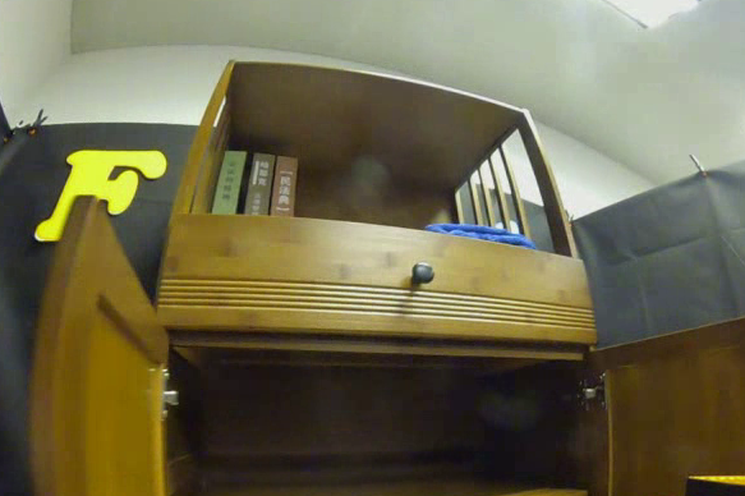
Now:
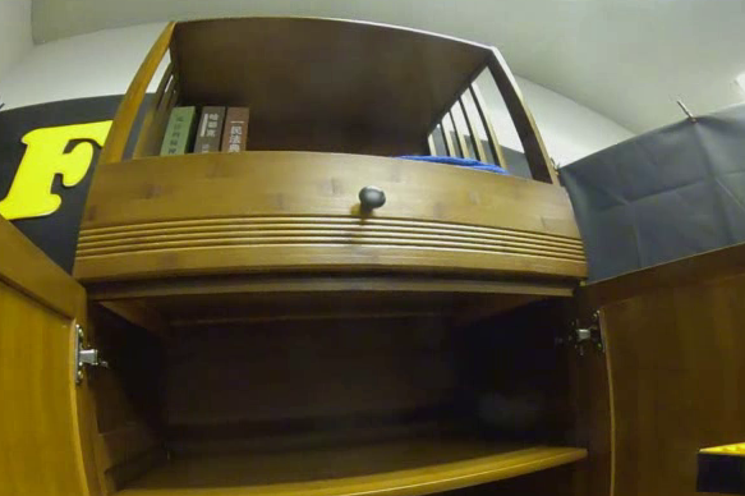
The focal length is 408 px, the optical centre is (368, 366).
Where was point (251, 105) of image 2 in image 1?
[298, 155]
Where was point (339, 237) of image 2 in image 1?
[392, 307]
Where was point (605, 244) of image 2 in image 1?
[612, 300]
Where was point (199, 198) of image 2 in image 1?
[273, 262]
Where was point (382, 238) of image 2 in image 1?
[428, 309]
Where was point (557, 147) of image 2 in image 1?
[572, 197]
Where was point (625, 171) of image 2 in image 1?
[635, 226]
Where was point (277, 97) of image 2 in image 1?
[321, 147]
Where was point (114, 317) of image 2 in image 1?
[178, 358]
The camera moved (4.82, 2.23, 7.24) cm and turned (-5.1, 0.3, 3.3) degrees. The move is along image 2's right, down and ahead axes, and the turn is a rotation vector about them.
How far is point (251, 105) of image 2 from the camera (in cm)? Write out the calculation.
Match in image 1: (298, 155)
Lens distortion: too large to triangulate
Depth by eye ≈ 67.4 cm
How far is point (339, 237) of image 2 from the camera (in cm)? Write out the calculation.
Match in image 1: (392, 307)
Lens distortion: too large to triangulate
Depth by eye ≈ 36.9 cm
